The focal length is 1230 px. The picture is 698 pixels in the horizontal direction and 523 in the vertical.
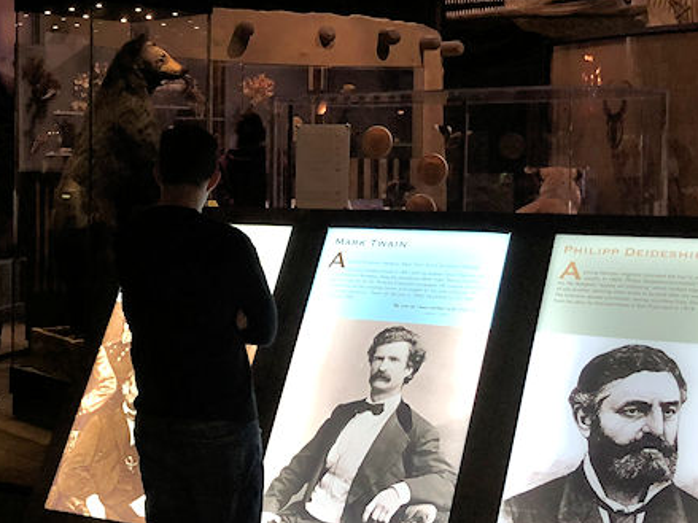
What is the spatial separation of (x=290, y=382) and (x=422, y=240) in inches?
20.6

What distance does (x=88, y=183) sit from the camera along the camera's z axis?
227 inches

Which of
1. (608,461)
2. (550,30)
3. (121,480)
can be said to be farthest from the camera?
(550,30)

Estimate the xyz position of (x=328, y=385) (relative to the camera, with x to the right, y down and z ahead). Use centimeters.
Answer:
(-6, 33, 328)

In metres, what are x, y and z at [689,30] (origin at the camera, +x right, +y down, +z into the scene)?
(1.09, -0.74, 4.08)

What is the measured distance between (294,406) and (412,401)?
352mm

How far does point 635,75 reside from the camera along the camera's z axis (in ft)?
13.7

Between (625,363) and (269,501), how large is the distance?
99cm

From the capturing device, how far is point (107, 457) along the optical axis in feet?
11.8

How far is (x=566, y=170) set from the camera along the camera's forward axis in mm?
3988

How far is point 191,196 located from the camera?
9.77ft

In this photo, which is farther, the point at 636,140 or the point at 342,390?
the point at 636,140

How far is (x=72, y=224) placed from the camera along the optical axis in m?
6.07

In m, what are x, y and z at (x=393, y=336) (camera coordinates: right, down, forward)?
(0.11, 0.19, 3.24)

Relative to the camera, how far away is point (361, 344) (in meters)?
3.28

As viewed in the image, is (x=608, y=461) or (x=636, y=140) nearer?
(x=608, y=461)

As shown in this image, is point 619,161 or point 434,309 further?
point 619,161

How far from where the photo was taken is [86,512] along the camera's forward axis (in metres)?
3.50

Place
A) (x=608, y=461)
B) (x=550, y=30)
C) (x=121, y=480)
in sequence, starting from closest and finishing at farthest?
(x=608, y=461)
(x=121, y=480)
(x=550, y=30)

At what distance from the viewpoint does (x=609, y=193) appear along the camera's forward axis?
4030 mm

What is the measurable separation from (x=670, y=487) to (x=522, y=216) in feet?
2.66

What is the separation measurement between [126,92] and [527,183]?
2283 millimetres

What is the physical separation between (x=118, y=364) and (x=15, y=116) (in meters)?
4.80
